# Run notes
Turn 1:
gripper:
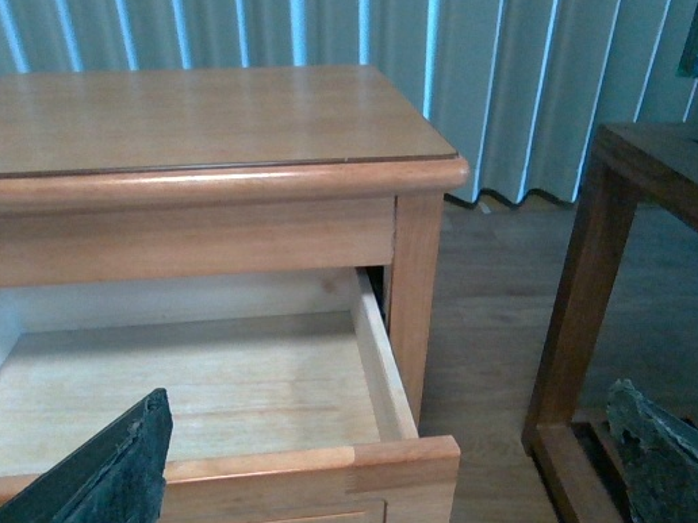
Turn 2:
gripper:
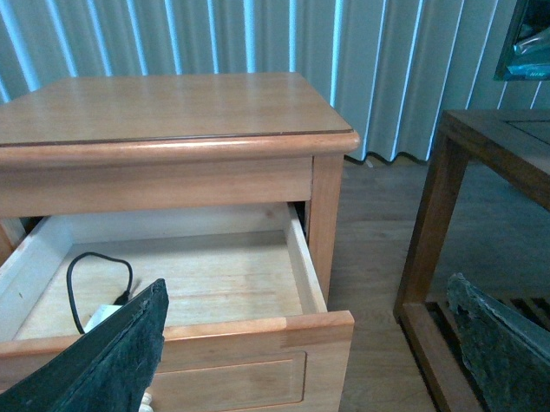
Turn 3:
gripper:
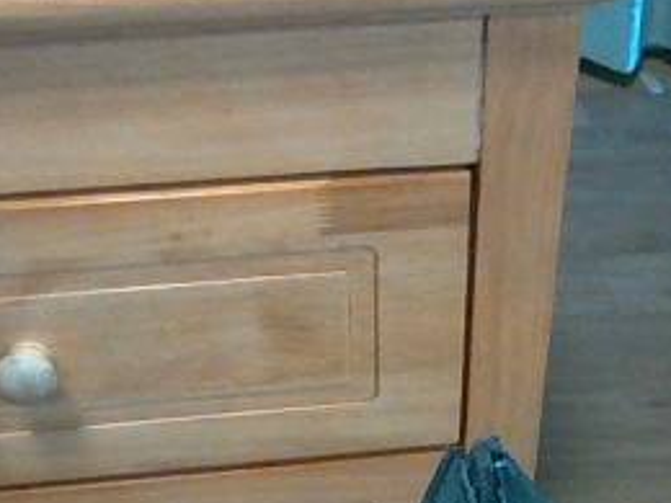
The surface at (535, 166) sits 400 millimeters from the camera.
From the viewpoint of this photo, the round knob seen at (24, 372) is 406 millimeters away.
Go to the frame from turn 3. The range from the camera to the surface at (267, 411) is 454 millimeters.
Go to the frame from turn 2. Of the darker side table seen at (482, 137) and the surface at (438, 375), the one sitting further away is the surface at (438, 375).
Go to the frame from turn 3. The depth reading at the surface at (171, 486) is 474 millimeters.
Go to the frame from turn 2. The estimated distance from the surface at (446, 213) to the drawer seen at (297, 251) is 335 millimeters.
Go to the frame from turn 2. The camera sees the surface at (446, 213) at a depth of 610 millimeters.
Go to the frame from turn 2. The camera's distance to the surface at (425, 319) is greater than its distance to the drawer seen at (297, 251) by 268 millimeters.
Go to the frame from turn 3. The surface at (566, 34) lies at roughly 372 millimeters from the camera.
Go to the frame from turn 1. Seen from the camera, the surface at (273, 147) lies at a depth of 410 millimeters.
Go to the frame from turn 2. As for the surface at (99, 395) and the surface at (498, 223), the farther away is the surface at (498, 223).
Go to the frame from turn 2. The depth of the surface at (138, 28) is 1137 millimeters.
